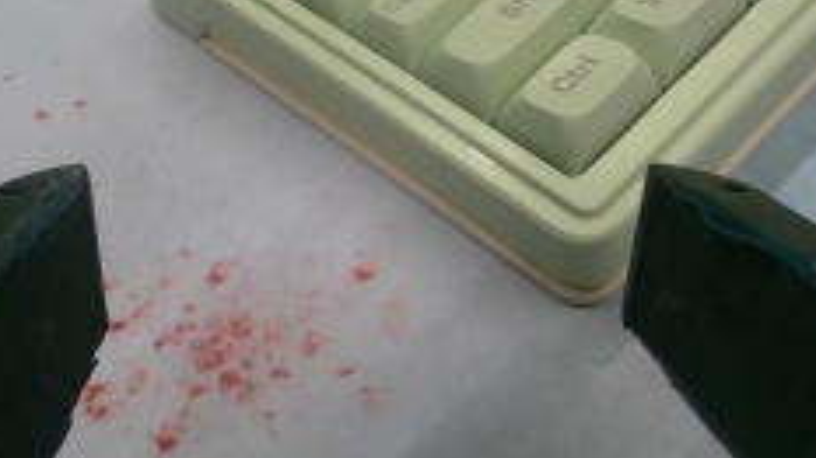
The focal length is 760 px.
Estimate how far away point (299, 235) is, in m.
0.162
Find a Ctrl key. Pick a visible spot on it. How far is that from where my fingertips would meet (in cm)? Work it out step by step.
Where the fingertips would meet: at (359, 230), depth ≈ 10.8 cm
Ctrl key: at (576, 106), depth ≈ 12.2 cm
Forward = object depth − fingertip depth = 12.2 − 10.8 = 1.4 cm
Right of the fingertips ≈ 3.5 cm
Down from the fingertips ≈ -2.1 cm
Distance = √(forward² + right² + down²) = √(1.4² + 3.5² + (-2.1)²) = 4.3 cm
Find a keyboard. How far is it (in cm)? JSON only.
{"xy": [544, 15], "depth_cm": 13.3}
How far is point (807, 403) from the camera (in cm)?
7.6
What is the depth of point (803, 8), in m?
0.129
